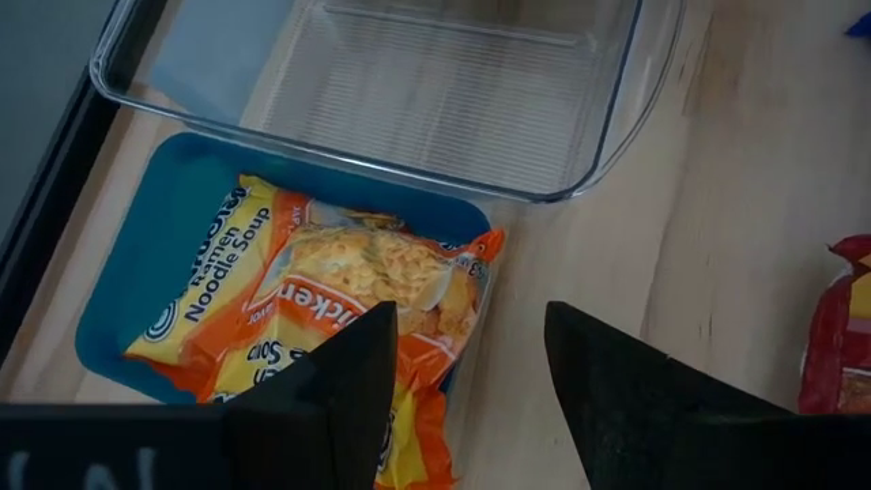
Estimate the distance from the fingertips to the orange packet at 340,285. In inches, please. Roughly is fine. 3 inches.
Tell me the sideways distance I'd have to cover to line up with the small blue bin at 110,313. In inches, please. Roughly is fine. Left 7 inches.
In gripper-forward terms, how far away is the small blue bin at 110,313 from the tips, in inches? Roughly is fine. 4 inches.
